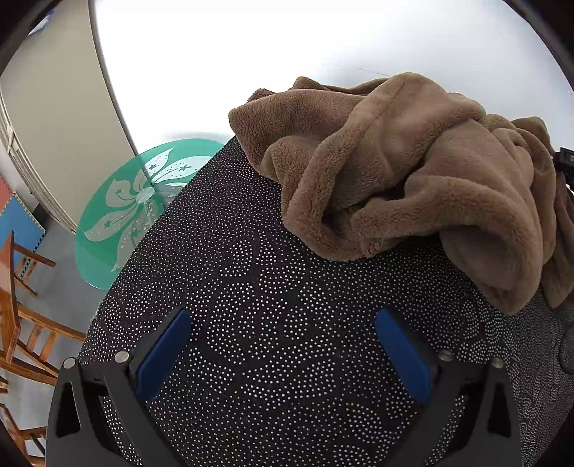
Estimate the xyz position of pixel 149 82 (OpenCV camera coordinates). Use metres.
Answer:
(-0.472, -0.577, 0.523)

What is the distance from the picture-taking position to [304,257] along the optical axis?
0.15 metres

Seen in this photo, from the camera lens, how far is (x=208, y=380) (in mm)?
105

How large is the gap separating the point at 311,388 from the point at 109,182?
75.2 centimetres

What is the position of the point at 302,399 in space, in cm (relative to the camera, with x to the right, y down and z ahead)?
(1.1, 8.1, 9.7)

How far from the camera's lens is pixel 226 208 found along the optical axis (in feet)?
0.59

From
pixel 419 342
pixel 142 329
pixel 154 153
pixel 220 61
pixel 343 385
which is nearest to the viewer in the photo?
pixel 419 342

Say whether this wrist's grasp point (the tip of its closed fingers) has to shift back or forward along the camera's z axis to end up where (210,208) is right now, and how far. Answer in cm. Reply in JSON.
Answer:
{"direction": "forward", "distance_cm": 5.0}

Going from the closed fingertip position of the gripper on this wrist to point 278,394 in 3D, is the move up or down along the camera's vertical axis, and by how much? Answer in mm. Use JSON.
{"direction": "down", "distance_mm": 45}

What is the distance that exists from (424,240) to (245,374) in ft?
0.51

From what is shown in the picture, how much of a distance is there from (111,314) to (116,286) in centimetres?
2.4

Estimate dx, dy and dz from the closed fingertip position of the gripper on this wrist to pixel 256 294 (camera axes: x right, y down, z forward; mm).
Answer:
(-15, -4, 4)

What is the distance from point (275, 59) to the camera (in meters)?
0.40

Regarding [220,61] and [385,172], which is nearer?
[385,172]

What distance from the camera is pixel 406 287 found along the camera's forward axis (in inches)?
5.05

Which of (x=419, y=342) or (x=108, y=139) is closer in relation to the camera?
(x=419, y=342)

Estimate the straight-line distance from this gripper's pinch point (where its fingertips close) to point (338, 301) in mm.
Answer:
35

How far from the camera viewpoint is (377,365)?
104mm

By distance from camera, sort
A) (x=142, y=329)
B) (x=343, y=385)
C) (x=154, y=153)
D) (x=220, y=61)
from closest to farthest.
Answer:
(x=343, y=385)
(x=142, y=329)
(x=220, y=61)
(x=154, y=153)

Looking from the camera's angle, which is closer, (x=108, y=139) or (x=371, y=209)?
(x=371, y=209)

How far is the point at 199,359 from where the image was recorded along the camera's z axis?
112mm

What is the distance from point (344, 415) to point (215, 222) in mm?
160

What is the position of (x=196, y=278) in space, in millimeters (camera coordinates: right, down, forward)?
(-58, 23, 143)

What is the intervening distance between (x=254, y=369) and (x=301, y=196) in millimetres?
100

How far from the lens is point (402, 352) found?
0.08 meters

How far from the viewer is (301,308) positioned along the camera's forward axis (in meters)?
0.13

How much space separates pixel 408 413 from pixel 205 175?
25.6 centimetres
